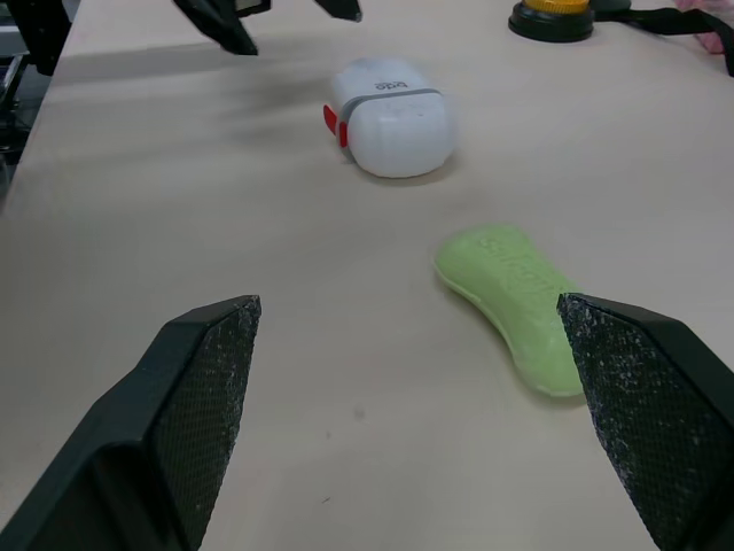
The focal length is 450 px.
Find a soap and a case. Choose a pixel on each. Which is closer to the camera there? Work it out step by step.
Soap: at (514, 308), depth ≈ 17.1 cm
Case: at (393, 117), depth ≈ 23.8 cm
Comparison: 17.1 < 23.8
Answer: soap
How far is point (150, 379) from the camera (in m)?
0.06
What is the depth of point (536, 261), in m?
0.19
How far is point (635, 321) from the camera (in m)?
0.08
